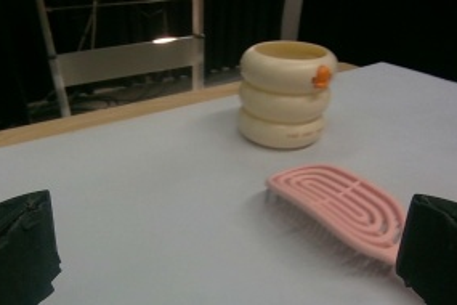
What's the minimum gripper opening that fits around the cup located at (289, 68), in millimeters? 96 millimeters
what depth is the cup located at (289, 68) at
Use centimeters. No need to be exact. 34 centimeters
